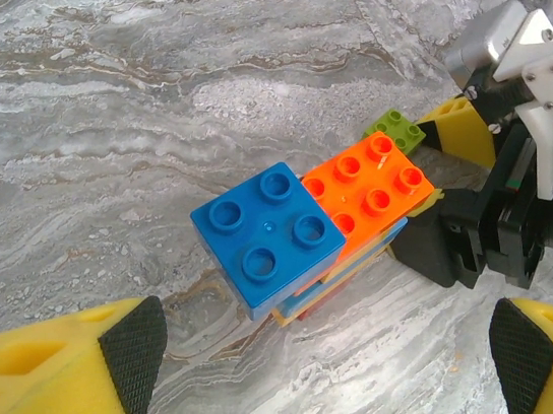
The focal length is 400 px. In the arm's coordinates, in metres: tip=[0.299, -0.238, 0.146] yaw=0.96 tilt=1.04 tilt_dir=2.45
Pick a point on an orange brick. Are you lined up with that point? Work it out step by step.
Orange brick: at (369, 189)
Where the gripper would land if it went straight down: (289, 380)
Gap right in the image ~ 0.019 m
Gap up in the image ~ 0.052 m
Image right, in the arm's axes = (cos(yaw), sin(yaw)) = (cos(0.96), sin(0.96)) = (0.574, 0.819)
Image up, in the arm's axes = (-sin(yaw), cos(yaw)) = (-0.819, 0.574)
Move = gap right * image right + gap up * image up = 0.019 * (0.574, 0.819) + 0.052 * (-0.819, 0.574) = (-0.032, 0.045) m
Goal = tip + move = (0.299, -0.238) + (-0.032, 0.045) = (0.267, -0.193) m
Distance to move = sqrt((-0.032)**2 + 0.045**2) = 0.055 m
Lined up (within 0.02 m)? 0.055 >= 0.02, so no
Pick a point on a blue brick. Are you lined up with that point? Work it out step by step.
Blue brick: at (267, 236)
Where the gripper would land if it went straight down: (289, 380)
Gap right in the image ~ -0.015 m
Gap up in the image ~ 0.023 m
Image right, in the arm's axes = (cos(yaw), sin(yaw)) = (cos(0.96), sin(0.96)) = (0.574, 0.819)
Image up, in the arm's axes = (-sin(yaw), cos(yaw)) = (-0.819, 0.574)
Move = gap right * image right + gap up * image up = -0.015 * (0.574, 0.819) + 0.023 * (-0.819, 0.574) = (-0.027, 0.001) m
Goal = tip + move = (0.299, -0.238) + (-0.027, 0.001) = (0.272, -0.237) m
Distance to move = sqrt((-0.027)**2 + 0.001**2) = 0.027 m
Lined up (within 0.02 m)? 0.027 >= 0.02, so no
